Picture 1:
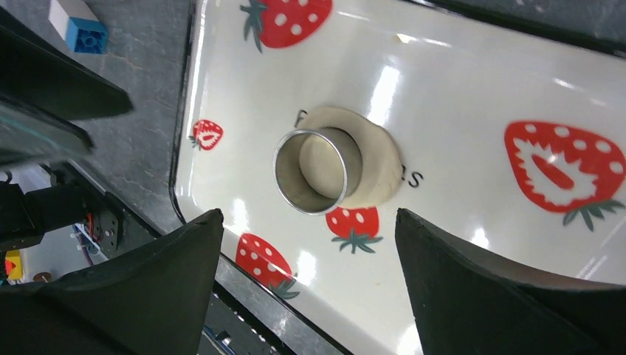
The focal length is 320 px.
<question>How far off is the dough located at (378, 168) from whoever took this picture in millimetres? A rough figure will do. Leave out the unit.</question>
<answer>222</answer>
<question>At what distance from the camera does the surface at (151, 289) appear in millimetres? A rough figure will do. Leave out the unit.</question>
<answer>82</answer>
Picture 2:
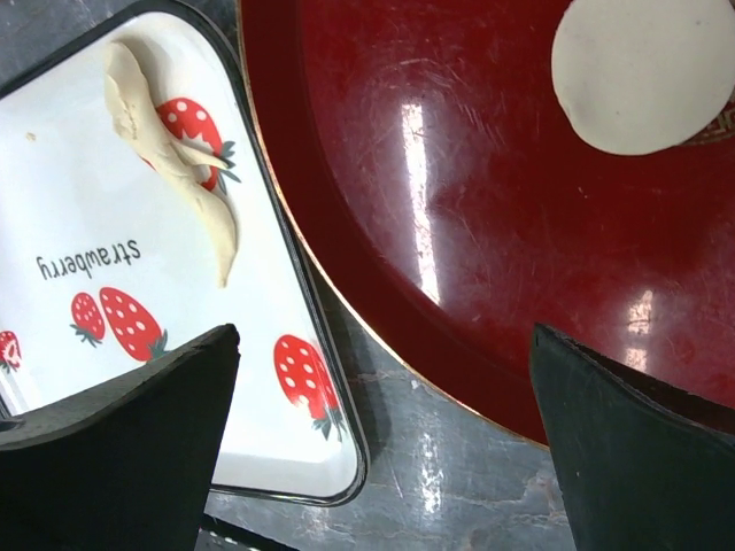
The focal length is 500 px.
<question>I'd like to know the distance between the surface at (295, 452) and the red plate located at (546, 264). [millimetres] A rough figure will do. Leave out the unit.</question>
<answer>187</answer>
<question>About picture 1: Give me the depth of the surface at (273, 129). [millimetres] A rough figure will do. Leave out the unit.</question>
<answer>269</answer>
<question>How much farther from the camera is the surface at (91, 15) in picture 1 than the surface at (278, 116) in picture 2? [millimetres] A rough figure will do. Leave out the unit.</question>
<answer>168</answer>
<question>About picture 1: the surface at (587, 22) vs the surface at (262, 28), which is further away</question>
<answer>surface at (262, 28)</answer>
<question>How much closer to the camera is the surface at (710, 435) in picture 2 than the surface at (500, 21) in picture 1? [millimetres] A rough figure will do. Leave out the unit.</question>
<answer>105</answer>
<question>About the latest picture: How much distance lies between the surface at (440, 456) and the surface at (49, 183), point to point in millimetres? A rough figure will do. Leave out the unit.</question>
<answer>280</answer>
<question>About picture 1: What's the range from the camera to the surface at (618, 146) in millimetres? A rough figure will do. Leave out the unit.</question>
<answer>157</answer>
